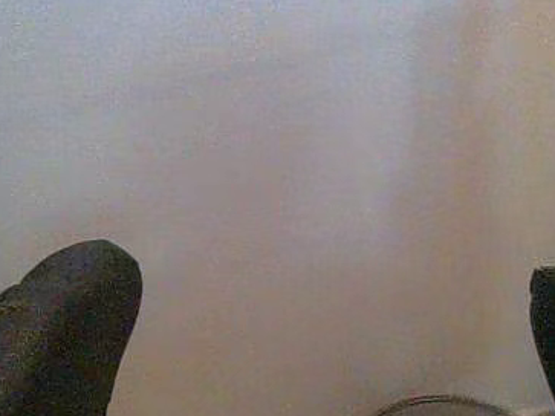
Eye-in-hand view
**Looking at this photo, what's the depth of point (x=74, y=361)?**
Roughly 0.074 metres

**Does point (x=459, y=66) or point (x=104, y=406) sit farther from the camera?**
Point (x=459, y=66)

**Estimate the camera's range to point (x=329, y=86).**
Roughly 0.477 metres

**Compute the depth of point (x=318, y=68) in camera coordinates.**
Roughly 0.467 metres

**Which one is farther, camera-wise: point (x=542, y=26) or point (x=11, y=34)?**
Point (x=542, y=26)

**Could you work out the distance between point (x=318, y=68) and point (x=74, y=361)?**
Roughly 0.414 metres

